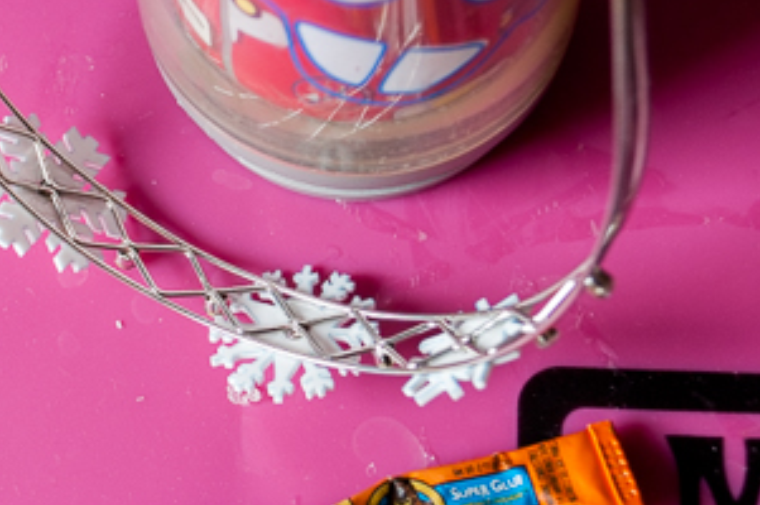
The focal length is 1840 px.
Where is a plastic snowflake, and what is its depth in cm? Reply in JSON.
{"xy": [36, 203], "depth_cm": 26.6}
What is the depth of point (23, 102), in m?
0.28
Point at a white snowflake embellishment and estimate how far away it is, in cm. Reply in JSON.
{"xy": [289, 337], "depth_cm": 26.4}
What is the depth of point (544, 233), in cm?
26.9
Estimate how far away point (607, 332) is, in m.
0.26
